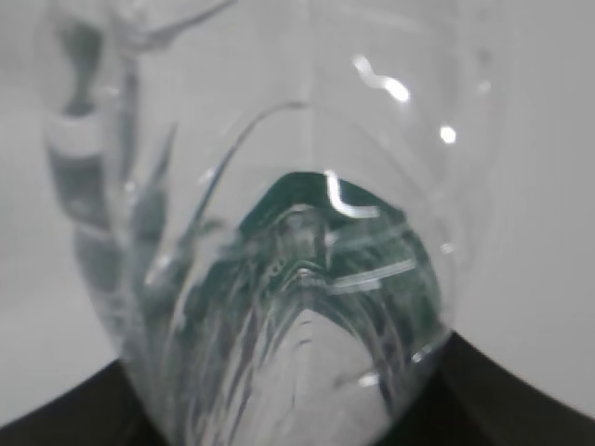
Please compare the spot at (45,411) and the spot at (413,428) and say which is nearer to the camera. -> the spot at (45,411)
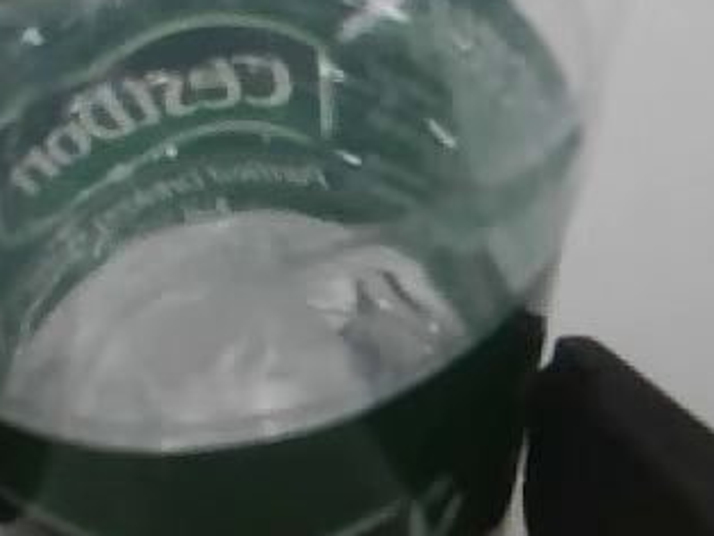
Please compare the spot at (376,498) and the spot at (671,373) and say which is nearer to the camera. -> the spot at (376,498)
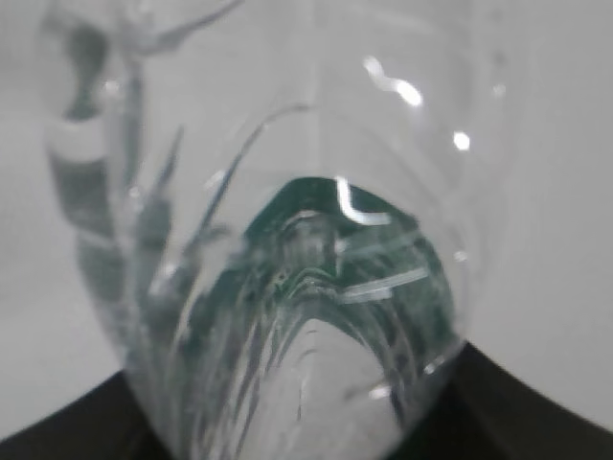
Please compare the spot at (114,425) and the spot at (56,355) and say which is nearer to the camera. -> the spot at (114,425)
